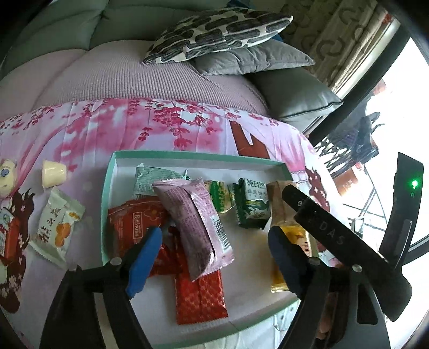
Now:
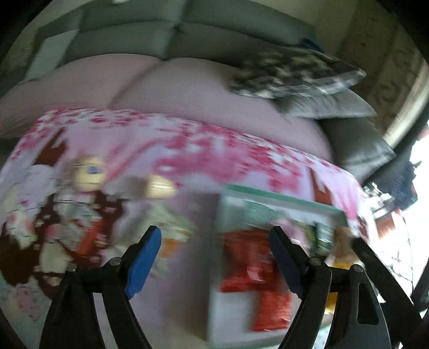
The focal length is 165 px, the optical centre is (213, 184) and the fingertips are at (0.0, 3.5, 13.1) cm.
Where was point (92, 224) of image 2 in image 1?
[8, 225]
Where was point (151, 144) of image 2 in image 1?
[54, 134]
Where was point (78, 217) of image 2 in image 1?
[2, 222]
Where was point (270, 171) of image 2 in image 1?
[177, 131]
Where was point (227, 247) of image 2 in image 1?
[111, 224]
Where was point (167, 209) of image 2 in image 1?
[61, 194]
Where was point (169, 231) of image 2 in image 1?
[60, 216]
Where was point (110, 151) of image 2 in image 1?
[24, 151]
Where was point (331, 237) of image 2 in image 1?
[265, 195]
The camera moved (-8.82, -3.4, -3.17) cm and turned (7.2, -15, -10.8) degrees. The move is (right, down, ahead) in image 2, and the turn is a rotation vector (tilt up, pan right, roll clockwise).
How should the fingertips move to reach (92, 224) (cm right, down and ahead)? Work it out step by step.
Same point in image 1: (8, 225)
Lens distortion: too large to triangulate
Depth: about 16.6 cm
Right of the camera: about -15.6 cm
Down from the camera: about 5.1 cm
From the fingertips = (right, down, depth) - fingertips = (-15.6, 5.1, 16.6) - (0.0, 3.5, 13.1) = (-15.6, 1.6, 3.5) cm
Between the fingers? no
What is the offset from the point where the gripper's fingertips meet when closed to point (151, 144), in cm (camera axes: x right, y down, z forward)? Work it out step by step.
Same point in image 1: (54, 134)
Lens distortion: too large to triangulate
Depth: about 28.0 cm
Right of the camera: about -11.4 cm
Down from the camera: about -7.3 cm
From the fingertips = (right, down, depth) - fingertips = (-11.4, -7.3, 28.0) - (0.0, 3.5, 13.1) = (-11.4, -10.8, 14.9) cm
Between the fingers? no
